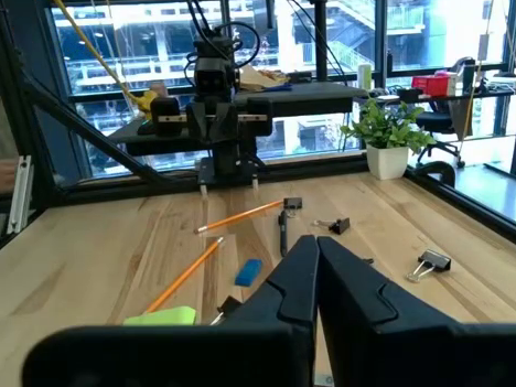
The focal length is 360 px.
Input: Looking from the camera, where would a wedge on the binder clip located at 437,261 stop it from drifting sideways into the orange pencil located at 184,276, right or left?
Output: left
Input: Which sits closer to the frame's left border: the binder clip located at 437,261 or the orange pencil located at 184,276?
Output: the orange pencil
